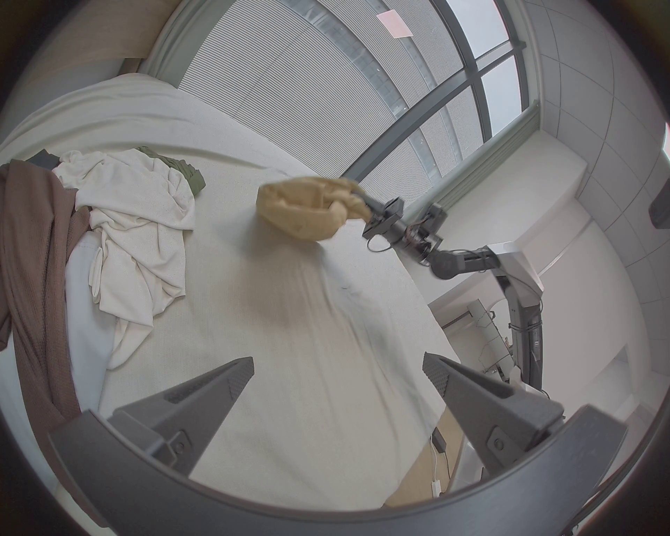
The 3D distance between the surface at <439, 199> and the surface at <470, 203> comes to 46.2 centimetres.
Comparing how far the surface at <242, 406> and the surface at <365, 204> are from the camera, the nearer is the surface at <242, 406>.
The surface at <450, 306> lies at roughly 213.3 centimetres from the camera.
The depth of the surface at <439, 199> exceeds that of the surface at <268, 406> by 147.4 centimetres.
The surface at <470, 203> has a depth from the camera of 168.3 centimetres.
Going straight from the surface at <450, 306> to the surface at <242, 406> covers 260.2 centimetres.
